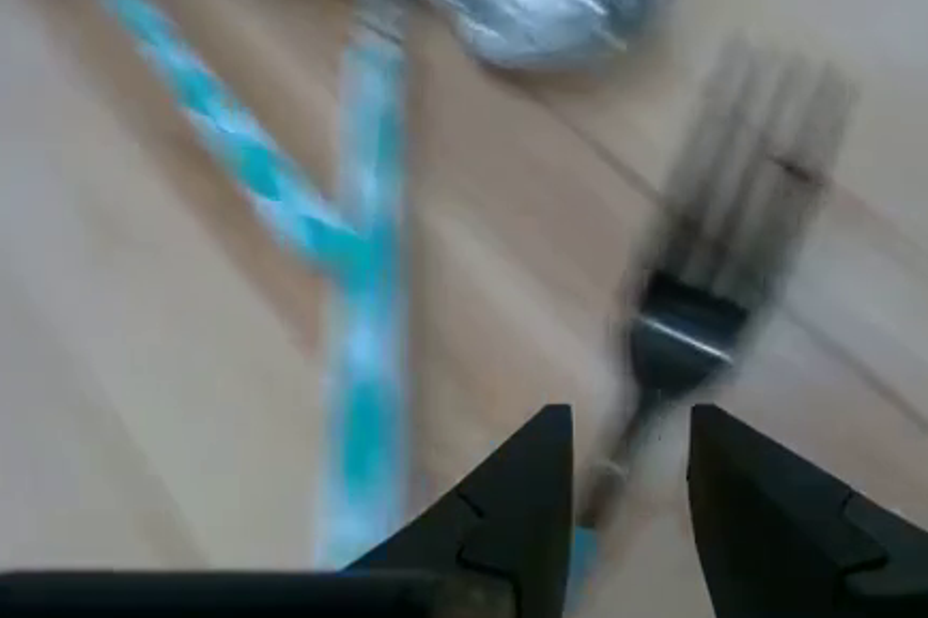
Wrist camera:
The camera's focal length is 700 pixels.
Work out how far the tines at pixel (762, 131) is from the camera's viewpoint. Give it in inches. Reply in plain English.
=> From where the picture was taken, the tines at pixel (762, 131) is about 5.9 inches away.
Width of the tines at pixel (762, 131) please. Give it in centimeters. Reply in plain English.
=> To grasp the tines at pixel (762, 131), the gripper must open about 3.1 centimeters.
